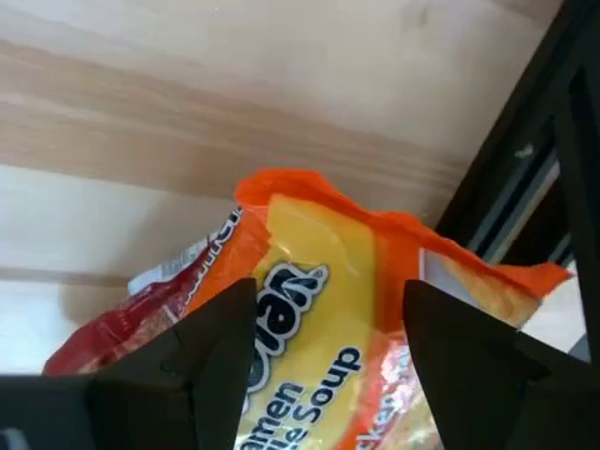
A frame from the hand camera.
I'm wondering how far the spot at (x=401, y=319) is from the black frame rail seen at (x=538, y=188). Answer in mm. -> 102 mm or so.
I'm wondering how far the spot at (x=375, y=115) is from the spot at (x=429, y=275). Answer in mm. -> 61 mm or so.
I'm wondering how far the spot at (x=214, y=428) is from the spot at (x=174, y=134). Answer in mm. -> 89 mm or so.
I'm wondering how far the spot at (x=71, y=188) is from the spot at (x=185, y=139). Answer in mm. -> 39 mm or so.
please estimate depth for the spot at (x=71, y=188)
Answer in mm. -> 127 mm, roughly.
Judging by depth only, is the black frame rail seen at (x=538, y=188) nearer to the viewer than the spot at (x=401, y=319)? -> No
